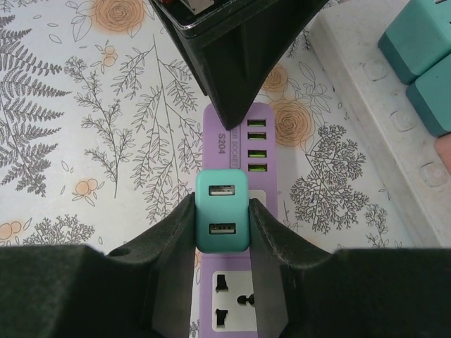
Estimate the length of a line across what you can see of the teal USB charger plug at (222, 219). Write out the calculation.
True size ≈ 3.9 cm
Endpoints: (221, 169), (223, 253)
Apparent size = √((223 − 221)² + (253 − 169)²) = 84 px
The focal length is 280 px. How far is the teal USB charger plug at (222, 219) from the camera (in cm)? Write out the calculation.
Depth = focal length × true size / apparent size = 280 × 3.9 / 84 = 13.0 cm
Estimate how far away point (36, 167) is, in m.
0.206
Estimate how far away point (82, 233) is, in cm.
19.8
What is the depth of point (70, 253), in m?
0.034
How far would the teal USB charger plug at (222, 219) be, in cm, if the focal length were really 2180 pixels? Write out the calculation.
Depth = focal length × true size / apparent size = 2180 × 3.9 / 84 = 101.2 cm
